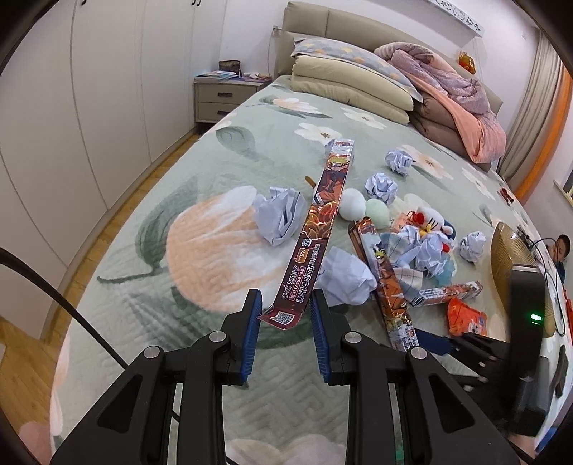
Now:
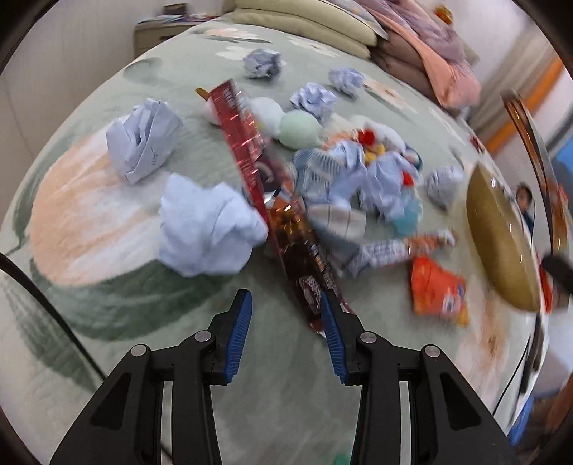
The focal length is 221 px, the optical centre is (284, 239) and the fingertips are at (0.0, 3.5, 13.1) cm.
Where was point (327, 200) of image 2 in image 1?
[398, 264]
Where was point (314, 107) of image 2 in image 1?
[383, 194]
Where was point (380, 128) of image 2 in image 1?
[428, 211]
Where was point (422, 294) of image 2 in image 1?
[454, 324]
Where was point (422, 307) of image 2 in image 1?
[454, 332]
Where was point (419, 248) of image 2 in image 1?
[452, 293]
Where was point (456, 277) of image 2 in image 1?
[478, 312]
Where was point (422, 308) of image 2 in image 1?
[454, 333]
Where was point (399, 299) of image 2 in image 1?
[440, 327]
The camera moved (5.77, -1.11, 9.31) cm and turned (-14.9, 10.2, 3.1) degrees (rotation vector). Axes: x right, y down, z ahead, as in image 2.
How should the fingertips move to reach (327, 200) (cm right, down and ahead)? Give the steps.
Match in image 1: (398, 264)
Lens distortion: too large to triangulate
Depth ≈ 14.4 cm
Right of the camera = (x − centre x) × depth / focal length = (327 − 284) × 14.4 / 221 = 2.8 cm
Down from the camera = (y − centre y) × depth / focal length = (200 − 239) × 14.4 / 221 = -2.5 cm
Offset = (right, down, depth) − fingertips = (2.8, -2.5, 14.4) − (0.0, 3.5, 13.1) = (2.8, -6.0, 1.3) cm
Between the fingers? no
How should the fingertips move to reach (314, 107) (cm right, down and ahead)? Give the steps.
Match in image 1: (383, 194)
Lens distortion: too large to triangulate
Depth ≈ 21.1 cm
Right of the camera ≈ 3.3 cm
Down from the camera ≈ -14.6 cm
Offset = (right, down, depth) − fingertips = (3.3, -14.6, 21.1) − (0.0, 3.5, 13.1) = (3.3, -18.1, 8.0) cm
Between the fingers? no
